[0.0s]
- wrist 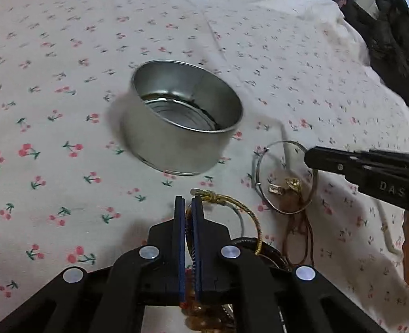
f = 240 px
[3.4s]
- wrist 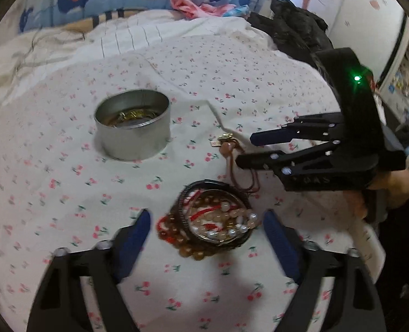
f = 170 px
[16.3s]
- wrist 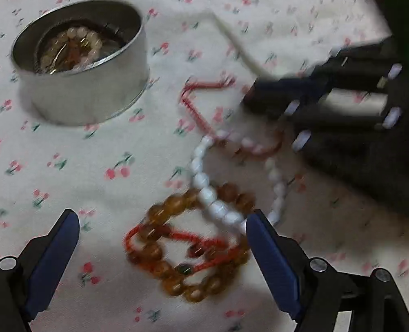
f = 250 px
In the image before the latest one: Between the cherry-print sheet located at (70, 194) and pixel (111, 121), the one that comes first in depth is the cherry-print sheet located at (70, 194).
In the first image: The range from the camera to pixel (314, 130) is 30.0 cm.
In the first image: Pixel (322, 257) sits 20.2 cm from the camera.
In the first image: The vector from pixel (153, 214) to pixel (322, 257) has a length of 16.1 cm.
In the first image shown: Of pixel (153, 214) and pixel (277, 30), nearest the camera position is pixel (153, 214).
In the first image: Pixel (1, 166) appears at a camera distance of 13.6 cm.
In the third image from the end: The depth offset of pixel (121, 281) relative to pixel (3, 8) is -15.7 cm.
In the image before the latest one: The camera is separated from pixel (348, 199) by 18.2 cm.
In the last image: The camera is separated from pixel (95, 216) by 13.4 cm.
